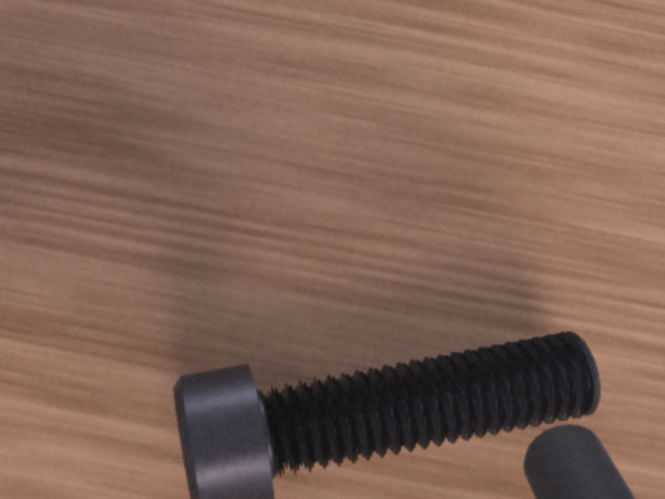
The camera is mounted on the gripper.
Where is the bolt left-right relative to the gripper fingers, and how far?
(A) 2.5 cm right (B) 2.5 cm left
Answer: A
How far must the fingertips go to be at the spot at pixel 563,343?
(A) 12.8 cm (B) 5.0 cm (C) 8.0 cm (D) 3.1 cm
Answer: C
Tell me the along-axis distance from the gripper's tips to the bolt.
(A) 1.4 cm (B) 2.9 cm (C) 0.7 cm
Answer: B
